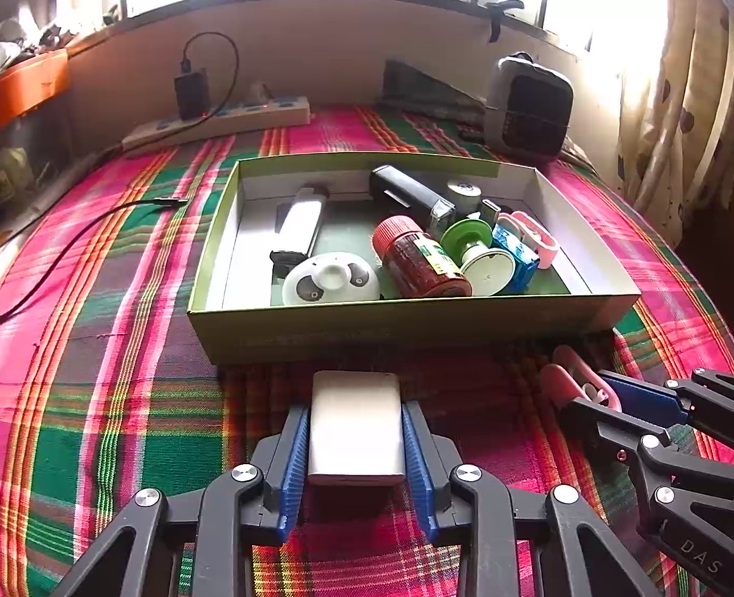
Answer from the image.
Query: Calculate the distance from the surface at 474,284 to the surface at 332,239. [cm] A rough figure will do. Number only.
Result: 9
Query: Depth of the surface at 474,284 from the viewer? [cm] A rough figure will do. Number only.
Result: 16
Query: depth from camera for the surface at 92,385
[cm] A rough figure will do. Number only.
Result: 12
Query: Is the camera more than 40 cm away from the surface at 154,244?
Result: No
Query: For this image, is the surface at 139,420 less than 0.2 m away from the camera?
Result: Yes
